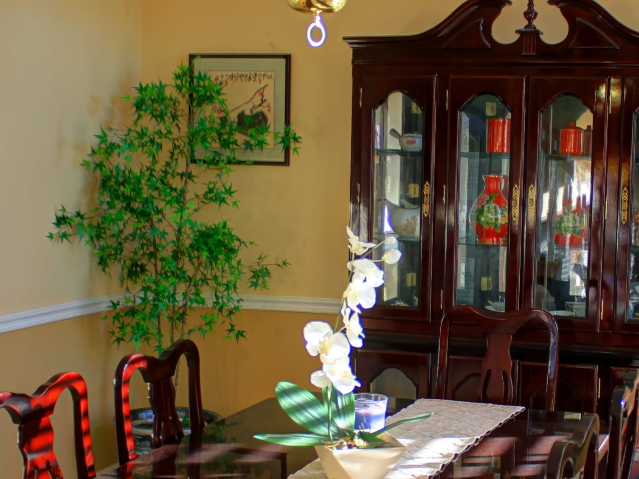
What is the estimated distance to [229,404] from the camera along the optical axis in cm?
475

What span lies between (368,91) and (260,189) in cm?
87

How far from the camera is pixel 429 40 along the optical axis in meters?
3.85

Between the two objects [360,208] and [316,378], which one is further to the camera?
[360,208]

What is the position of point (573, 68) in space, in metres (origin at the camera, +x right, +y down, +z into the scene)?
(0.96, -0.65, 3.69)

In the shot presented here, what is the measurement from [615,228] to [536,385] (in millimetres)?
687

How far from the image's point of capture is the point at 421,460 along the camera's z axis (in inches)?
96.5

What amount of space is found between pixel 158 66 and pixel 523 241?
198cm

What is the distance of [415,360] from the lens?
390 centimetres

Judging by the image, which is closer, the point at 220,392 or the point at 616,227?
the point at 616,227

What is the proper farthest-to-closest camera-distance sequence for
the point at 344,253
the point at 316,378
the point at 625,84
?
the point at 344,253 > the point at 625,84 > the point at 316,378

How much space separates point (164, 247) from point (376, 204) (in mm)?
951

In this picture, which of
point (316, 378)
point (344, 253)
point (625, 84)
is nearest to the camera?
point (316, 378)

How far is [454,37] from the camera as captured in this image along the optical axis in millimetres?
3832

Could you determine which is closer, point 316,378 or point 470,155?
point 316,378

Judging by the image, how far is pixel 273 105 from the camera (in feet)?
14.9

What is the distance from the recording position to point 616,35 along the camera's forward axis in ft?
11.9

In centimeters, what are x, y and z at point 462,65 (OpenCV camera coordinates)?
(55, -67, 382)

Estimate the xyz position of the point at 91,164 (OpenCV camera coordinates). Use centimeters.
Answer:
(-96, -31, 434)

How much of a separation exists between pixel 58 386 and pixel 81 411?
0.11 meters

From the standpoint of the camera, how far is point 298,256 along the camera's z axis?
4.56 metres

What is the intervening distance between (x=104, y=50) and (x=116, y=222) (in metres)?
0.82

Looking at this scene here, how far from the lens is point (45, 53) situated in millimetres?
4130
